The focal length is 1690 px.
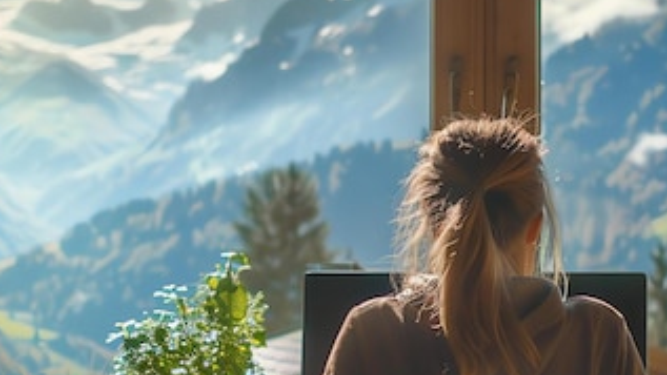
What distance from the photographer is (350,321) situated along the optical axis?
2.25 m

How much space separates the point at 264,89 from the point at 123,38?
12.5 inches

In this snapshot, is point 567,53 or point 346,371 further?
point 567,53

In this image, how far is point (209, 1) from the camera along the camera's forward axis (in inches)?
138

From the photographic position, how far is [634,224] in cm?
335

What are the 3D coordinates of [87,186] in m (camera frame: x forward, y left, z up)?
(3.53, 0.50, 0.00)

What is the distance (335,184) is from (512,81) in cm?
42

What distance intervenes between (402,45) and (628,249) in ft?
2.01

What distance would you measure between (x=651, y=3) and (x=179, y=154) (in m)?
1.01

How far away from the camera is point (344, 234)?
342cm

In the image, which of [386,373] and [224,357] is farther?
[224,357]

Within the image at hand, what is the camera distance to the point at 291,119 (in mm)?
3466

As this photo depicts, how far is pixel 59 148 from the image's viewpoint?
3.54 meters

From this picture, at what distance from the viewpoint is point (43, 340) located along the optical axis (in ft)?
11.4

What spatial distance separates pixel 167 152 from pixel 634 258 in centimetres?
98

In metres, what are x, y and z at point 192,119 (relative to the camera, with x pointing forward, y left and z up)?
(3.50, 0.29, 0.14)

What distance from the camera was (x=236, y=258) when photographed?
3.29 metres

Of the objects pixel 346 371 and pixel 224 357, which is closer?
pixel 346 371

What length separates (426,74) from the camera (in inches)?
135

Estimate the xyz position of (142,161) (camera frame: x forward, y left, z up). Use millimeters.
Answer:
(3508, 391, 54)

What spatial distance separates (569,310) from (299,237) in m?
1.29
